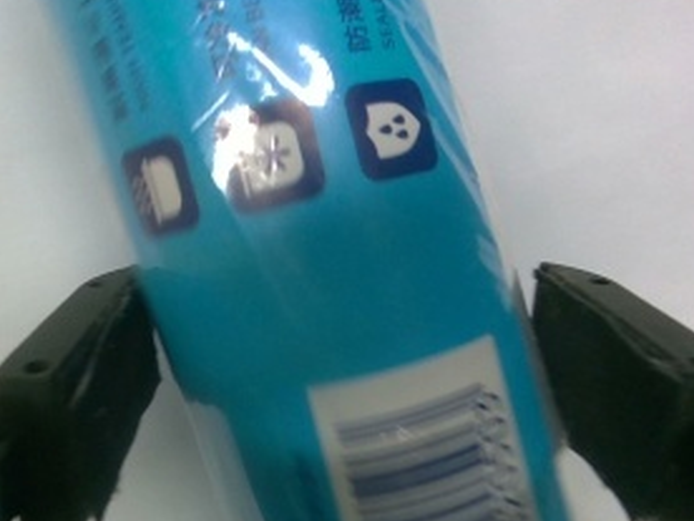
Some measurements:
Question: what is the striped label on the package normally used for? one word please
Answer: scanning

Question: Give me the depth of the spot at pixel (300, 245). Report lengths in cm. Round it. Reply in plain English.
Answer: 6 cm.

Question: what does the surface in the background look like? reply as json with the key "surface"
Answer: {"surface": "plain white"}

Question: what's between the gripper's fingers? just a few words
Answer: a shiny blue plastic-wrapped package

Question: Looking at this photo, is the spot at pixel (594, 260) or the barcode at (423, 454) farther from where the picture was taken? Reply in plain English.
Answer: The spot at pixel (594, 260) is further away.

